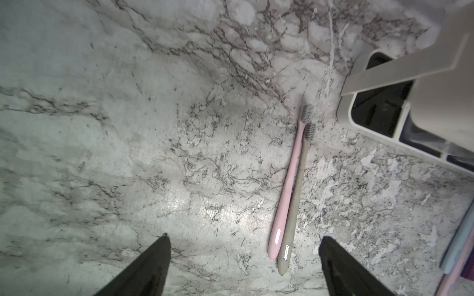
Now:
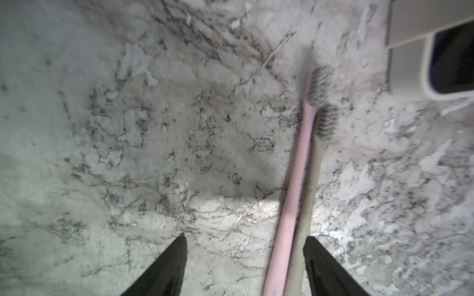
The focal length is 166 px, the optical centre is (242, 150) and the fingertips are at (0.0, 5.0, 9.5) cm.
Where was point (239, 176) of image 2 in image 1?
[262, 158]
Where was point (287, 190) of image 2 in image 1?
[288, 170]
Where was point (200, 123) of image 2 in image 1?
[245, 127]
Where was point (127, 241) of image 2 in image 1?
[191, 194]
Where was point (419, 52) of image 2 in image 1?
[351, 101]
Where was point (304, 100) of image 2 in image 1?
[299, 119]
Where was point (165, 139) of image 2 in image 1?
[225, 133]
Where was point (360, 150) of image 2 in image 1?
[328, 150]
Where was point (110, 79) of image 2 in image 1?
[203, 100]
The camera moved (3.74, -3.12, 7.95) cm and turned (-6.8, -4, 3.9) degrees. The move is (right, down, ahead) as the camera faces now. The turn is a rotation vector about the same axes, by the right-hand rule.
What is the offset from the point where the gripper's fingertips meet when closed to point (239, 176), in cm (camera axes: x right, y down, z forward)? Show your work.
Same point in image 1: (262, 158)
Lens distortion: small
Corrected for the turn = (262, 158) rotated by (6.8, 4, -3.9) degrees = (274, 136)
Disparity in y = 136 - 176 = -40 px
Pixels from centre = 136 - 150 = -14 px
Depth = (focal length * move down - pixels from centre * move ahead) / disparity = (166 * (-3.12) - (-14) * 7.95) / (-40) = (-517.92 - (-111.3)) / (-40) = -406.62 / (-40) = 10.2 cm
Right of the camera = (x - centre x) * depth / focal length = (239 - 242) * 10.2 / 166 = -0.2 cm
Down from the camera = (y - centre y) * depth / focal length = (176 - 150) * 10.2 / 166 = 1.6 cm
Offset = (right, down, depth) - fingertips = (-0.2, 1.6, 10.2) - (0.0, 5.0, 9.5) = (-0.2, -3.4, 0.7) cm
Between the fingers? no
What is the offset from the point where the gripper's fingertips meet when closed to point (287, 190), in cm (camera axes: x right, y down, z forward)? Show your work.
Same point in image 1: (288, 170)
Lens distortion: small
Corrected for the turn = (288, 170) rotated by (6.8, 4, -3.9) degrees = (301, 147)
Disparity in y = 147 - 190 = -43 px
Pixels from centre = 147 - 150 = -3 px
Depth = (focal length * move down - pixels from centre * move ahead) / disparity = (166 * (-3.12) - (-3) * 7.95) / (-43) = (-517.92 - (-23.85)) / (-43) = -494.07 / (-43) = 11.5 cm
Right of the camera ~ 3.2 cm
Down from the camera ~ 2.6 cm
Offset = (right, down, depth) - fingertips = (3.2, 2.6, 11.5) - (0.0, 5.0, 9.5) = (3.2, -2.4, 2.0) cm
Between the fingers? no
